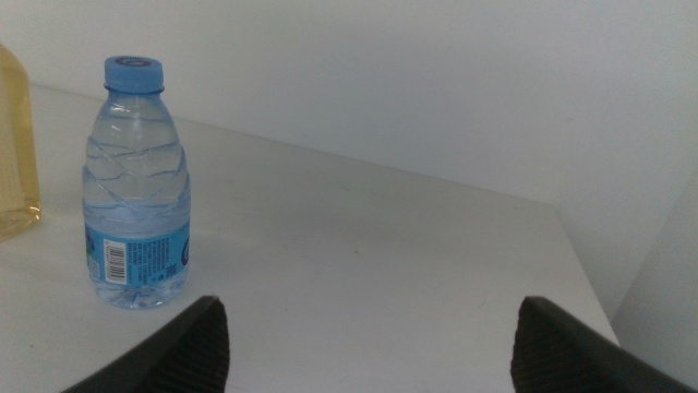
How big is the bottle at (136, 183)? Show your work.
Real size ≈ 16.7 cm
Endpoints: (136, 57), (136, 308)
Size in the image = 308 - 57 = 251 px
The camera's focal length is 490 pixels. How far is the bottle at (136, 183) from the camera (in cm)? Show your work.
Depth = focal length × real size / size in the image = 490 × 16.7 / 251 = 32.6 cm
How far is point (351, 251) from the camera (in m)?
0.46
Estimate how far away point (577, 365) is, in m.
0.09
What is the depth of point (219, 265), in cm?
40.3
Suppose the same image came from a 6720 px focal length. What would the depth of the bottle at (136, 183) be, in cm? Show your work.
Depth = focal length × real size / size in the image = 6720 × 16.7 / 251 = 447.1 cm
